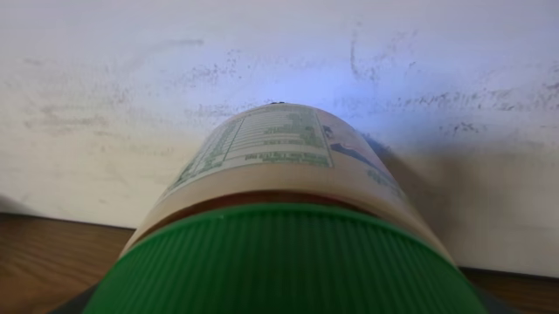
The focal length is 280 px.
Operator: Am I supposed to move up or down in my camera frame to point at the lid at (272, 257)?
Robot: Up.
